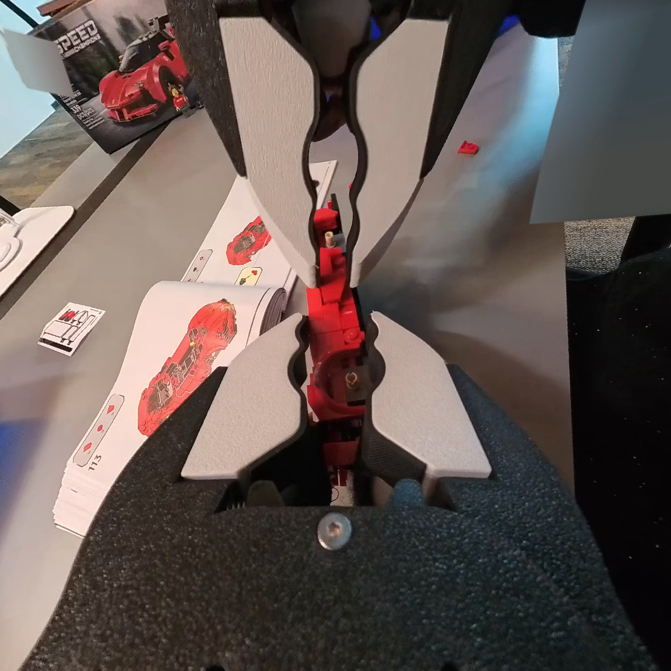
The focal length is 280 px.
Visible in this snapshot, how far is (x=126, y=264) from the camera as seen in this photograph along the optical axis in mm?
324

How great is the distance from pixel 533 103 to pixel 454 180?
121 mm

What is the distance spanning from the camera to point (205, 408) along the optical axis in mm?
79

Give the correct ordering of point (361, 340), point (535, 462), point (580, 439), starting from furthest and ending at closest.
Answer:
point (580, 439) > point (361, 340) > point (535, 462)

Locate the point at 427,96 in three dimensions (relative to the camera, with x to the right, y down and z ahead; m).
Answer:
(0.030, -0.079, 0.093)

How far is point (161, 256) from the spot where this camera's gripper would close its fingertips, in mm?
269

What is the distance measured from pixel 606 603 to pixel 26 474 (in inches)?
13.52

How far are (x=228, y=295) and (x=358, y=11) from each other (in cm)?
17.9

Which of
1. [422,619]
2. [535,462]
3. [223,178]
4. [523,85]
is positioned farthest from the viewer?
[223,178]

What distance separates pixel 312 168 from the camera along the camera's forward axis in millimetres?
314

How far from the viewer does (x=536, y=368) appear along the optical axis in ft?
0.539

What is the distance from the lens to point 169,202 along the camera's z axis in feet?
1.197

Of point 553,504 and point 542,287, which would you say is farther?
point 542,287

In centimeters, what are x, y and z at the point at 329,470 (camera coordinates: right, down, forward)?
(-0.2, 5.3, 11.0)

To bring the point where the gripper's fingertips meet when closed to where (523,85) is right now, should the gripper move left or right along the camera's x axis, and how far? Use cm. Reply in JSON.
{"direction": "right", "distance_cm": 19.2}

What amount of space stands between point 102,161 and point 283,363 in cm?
63.8

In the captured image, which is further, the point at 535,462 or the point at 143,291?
the point at 143,291

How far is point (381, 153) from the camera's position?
0.102 m

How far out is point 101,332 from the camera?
27.9 cm

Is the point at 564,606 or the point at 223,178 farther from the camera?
the point at 223,178

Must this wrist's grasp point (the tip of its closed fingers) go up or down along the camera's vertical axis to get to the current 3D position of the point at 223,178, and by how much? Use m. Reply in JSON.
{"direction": "up", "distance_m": 0.191}

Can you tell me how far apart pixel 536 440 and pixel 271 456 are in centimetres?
14.9

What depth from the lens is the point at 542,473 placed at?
2.43 inches

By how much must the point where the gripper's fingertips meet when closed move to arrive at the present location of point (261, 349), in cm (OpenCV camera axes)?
(-2.7, 1.4, -4.2)

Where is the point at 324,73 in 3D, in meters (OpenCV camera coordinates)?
(-0.004, -0.103, 0.111)

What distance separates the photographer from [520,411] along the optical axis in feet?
0.513

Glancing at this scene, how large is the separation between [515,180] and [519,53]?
21.4 centimetres
